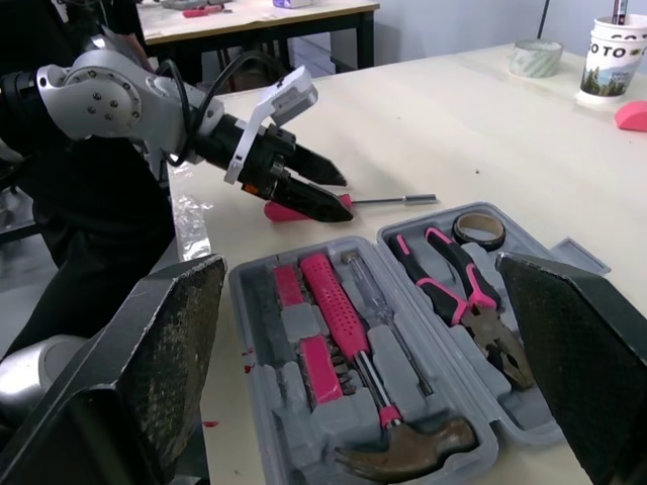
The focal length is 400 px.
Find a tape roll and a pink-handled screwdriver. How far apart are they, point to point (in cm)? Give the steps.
Tape roll: at (468, 222), depth: about 35.0 cm
Pink-handled screwdriver: at (277, 212), depth: about 38.8 cm
Offset across the image: about 17.4 cm
Depth offset = 38.8 - 35.0 = 3.8 cm
Straight-line distance = sqrt(offset across the image^2 + depth offset^2) = sqrt(17.4^2 + 3.8^2) = 17.8 cm
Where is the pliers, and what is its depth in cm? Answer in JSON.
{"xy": [477, 313], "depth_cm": 27.3}
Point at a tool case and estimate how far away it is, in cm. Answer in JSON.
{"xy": [299, 434], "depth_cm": 22.3}
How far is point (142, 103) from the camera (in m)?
0.308
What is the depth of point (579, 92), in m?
0.597
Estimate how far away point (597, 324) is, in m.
0.065
